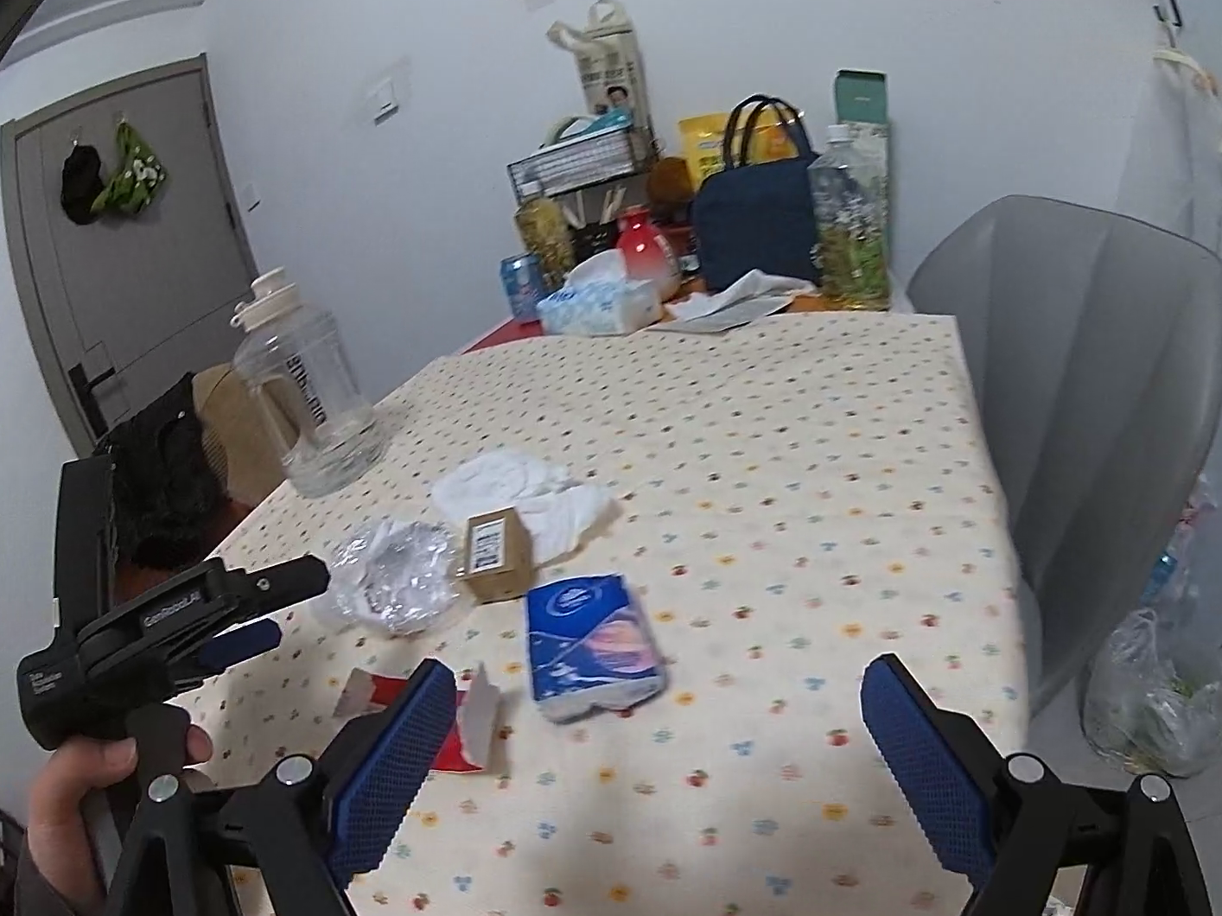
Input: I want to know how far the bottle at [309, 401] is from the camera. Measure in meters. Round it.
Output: 0.42
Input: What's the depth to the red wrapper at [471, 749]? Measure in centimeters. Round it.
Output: 19
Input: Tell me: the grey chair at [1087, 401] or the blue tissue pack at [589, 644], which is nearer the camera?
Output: blue tissue pack
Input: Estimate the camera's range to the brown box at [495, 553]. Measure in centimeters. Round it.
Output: 28
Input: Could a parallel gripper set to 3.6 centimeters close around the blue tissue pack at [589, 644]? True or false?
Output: false
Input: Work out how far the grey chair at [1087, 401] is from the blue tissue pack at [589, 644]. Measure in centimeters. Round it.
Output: 58
